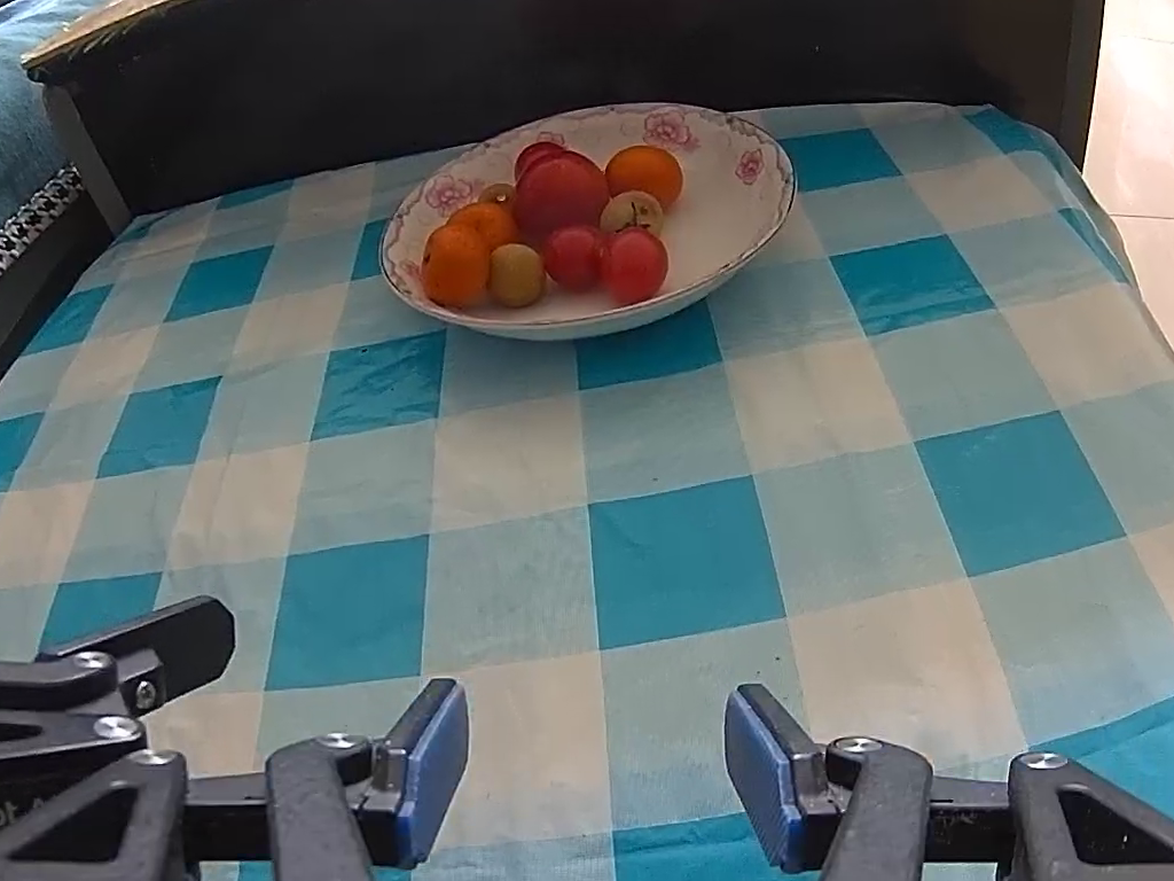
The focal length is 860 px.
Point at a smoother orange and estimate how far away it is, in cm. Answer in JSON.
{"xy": [640, 169], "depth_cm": 35.3}
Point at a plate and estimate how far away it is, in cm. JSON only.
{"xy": [735, 169], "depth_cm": 36.7}
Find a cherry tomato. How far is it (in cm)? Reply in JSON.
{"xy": [633, 263], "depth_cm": 31.9}
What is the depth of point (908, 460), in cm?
26.6
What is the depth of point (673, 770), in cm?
21.9
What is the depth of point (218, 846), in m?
0.086
